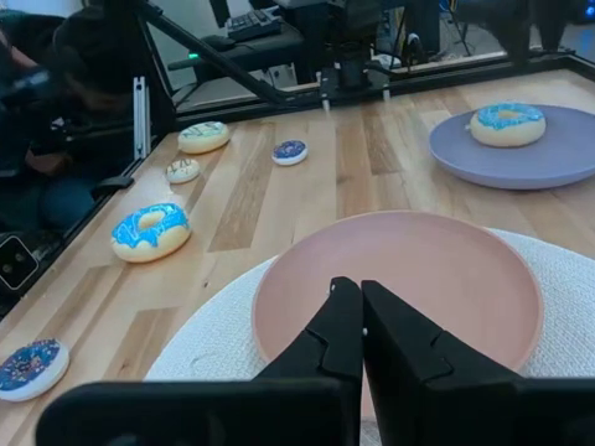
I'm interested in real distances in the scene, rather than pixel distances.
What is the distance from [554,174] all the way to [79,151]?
0.784 metres

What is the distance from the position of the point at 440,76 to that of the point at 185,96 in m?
0.505

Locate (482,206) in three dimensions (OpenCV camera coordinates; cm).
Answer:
(18.2, -1.6, 38.3)

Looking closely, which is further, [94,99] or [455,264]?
[94,99]

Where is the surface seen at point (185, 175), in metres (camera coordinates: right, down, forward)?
(-0.155, -0.066, 0.566)

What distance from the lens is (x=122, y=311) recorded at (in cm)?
36.0

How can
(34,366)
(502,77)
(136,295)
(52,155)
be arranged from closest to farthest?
(34,366) → (136,295) → (502,77) → (52,155)

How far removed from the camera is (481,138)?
1.542ft

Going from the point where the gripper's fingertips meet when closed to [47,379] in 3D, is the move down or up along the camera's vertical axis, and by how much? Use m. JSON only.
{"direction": "down", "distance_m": 0.094}

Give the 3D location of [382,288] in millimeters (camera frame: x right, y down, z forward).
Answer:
(21, 16, 98)

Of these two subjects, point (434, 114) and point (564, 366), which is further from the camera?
point (434, 114)

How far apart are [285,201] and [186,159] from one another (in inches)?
9.75

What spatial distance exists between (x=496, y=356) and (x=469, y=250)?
0.097 m

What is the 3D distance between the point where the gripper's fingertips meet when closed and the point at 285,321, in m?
0.192

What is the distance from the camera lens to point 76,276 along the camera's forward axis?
422mm

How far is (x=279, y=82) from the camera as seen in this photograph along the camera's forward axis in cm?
90.7

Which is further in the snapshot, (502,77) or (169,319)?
(502,77)

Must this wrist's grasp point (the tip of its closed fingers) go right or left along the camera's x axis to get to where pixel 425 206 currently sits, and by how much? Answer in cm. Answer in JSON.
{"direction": "right", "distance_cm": 11.5}

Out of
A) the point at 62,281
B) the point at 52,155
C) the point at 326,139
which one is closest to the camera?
the point at 62,281

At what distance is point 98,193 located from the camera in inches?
23.33

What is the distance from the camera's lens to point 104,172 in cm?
72.8

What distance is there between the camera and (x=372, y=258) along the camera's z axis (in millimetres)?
337

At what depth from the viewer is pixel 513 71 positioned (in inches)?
26.40

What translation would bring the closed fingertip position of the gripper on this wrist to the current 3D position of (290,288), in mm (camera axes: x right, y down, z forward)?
(-21, 32, 209)

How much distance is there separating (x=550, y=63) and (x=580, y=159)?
35.3 centimetres

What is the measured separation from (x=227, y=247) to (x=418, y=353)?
36.0 cm

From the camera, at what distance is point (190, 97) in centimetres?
85.6
